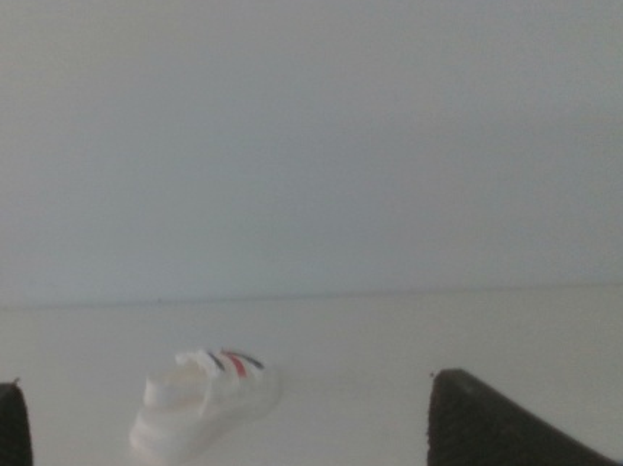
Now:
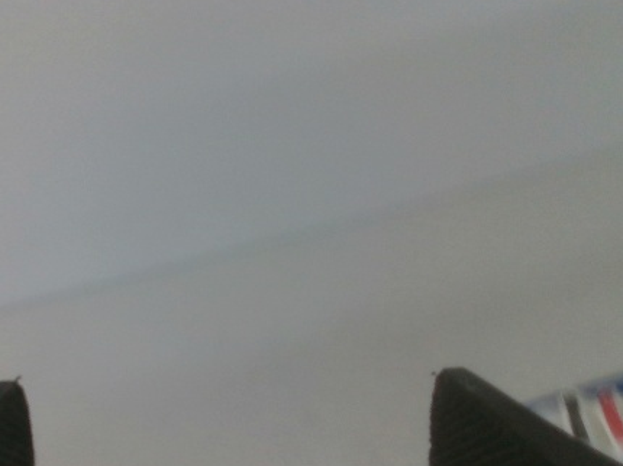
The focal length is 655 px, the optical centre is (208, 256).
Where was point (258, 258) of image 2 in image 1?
[336, 304]
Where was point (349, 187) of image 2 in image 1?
[443, 249]
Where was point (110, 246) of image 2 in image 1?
[188, 260]
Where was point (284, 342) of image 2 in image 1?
[355, 373]
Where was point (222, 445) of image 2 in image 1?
[272, 445]
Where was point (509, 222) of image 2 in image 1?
[615, 315]
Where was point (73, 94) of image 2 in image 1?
[187, 93]
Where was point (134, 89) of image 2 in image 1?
[244, 98]
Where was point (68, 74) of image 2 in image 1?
[187, 72]
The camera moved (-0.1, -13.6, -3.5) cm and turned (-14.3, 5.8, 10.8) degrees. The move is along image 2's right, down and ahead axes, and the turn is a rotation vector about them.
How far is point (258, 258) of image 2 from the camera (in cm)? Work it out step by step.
Same point in image 1: (336, 304)
Lens distortion: small
Corrected for the turn = (336, 304) rotated by (14.3, -5.8, -10.8) degrees = (261, 122)
Disparity in y = 122 - 258 = -136 px
Pixels from centre = 122 - 256 = -134 px
Depth = (focal length * move down - pixels from centre * move ahead) / disparity = (655 * (-13.6) - (-134) * (-3.5)) / (-136) = (-8908 - 469) / (-136) = -9377 / (-136) = 68.9 cm
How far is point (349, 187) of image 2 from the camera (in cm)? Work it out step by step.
Same point in image 1: (443, 249)
Lens distortion: small
Corrected for the turn = (443, 249) rotated by (14.3, -5.8, -10.8) degrees = (358, 46)
Disparity in y = 46 - 187 = -141 px
Pixels from centre = 46 - 256 = -210 px
Depth = (focal length * move down - pixels from centre * move ahead) / disparity = (655 * (-13.6) - (-210) * (-3.5)) / (-141) = (-8908 - 735) / (-141) = -9643 / (-141) = 68.4 cm
